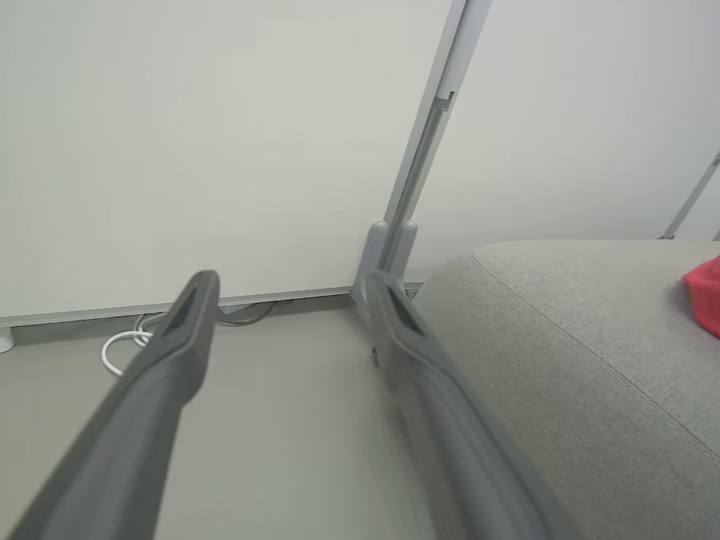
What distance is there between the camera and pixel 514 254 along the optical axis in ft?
1.756

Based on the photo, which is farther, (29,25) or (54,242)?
(54,242)

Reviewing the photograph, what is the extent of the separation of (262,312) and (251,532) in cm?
43.2

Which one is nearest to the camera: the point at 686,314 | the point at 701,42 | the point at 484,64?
the point at 686,314

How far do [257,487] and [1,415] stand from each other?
38.7cm

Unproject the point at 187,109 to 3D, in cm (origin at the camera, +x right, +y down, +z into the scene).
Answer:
(-24.2, -22.8, 51.2)

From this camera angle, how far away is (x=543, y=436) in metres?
0.408

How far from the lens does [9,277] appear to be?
512 mm

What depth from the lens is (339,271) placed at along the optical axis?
0.832 meters

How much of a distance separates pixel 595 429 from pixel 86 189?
2.169ft

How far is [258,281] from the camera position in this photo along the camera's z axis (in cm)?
74.3

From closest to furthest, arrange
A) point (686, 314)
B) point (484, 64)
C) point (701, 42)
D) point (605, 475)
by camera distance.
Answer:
point (605, 475) → point (686, 314) → point (484, 64) → point (701, 42)

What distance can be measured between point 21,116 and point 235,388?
50.7 centimetres

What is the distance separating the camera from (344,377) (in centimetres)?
74.8

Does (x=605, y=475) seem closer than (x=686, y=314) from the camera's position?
Yes

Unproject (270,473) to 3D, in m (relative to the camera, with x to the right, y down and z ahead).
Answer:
(-0.128, 0.291, 0.551)

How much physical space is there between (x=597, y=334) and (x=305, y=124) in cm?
47.7

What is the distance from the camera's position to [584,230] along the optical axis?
1.177m

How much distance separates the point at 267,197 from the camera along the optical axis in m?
0.649

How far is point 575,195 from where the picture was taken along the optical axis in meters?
1.056

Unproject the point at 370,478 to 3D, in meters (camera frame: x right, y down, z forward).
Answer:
(0.014, 0.309, 0.592)

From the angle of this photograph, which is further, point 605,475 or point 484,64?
point 484,64

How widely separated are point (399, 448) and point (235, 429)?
10.38 inches
